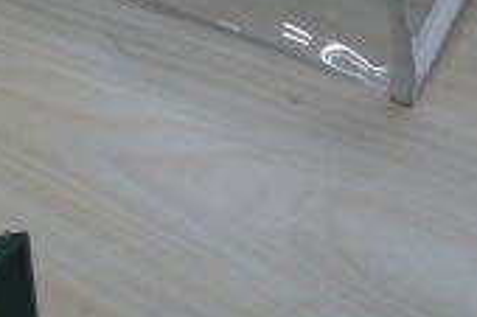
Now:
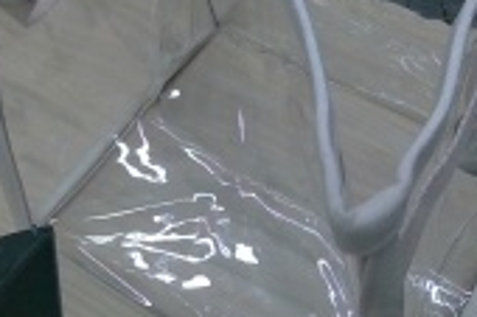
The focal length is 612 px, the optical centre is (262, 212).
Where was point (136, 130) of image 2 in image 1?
out of view
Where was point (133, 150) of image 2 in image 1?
out of view
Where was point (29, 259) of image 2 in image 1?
on the gripper
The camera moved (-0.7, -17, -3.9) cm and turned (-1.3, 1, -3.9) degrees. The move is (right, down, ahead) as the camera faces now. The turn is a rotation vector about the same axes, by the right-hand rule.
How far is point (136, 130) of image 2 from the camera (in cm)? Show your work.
Same point in image 1: out of view, so can't triangulate
Estimated depth ≈ 39.3 cm
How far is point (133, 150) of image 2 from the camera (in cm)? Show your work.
Same point in image 1: out of view, so can't triangulate
Estimated depth ≈ 38.5 cm
